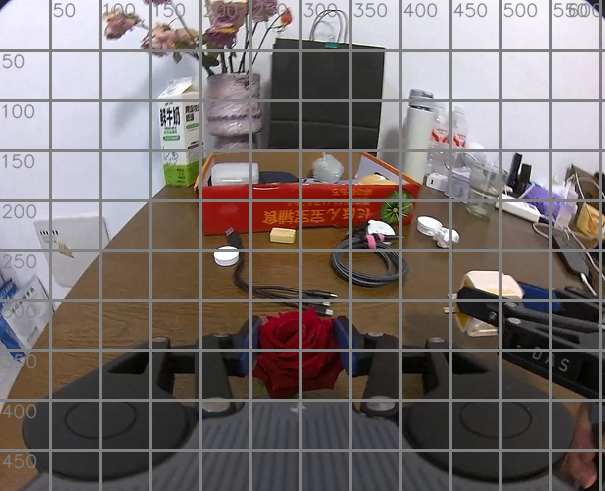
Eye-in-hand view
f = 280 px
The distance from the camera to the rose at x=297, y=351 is 12.8cm.
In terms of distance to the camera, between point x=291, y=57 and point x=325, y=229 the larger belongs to point x=291, y=57.
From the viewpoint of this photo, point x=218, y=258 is 31.2cm away.
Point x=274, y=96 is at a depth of 54.3cm.
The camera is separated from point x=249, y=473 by 3.8cm.
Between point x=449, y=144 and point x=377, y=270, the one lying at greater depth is point x=449, y=144.
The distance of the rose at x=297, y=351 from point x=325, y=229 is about 28.5cm.
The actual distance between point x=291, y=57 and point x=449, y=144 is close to 46.9cm.
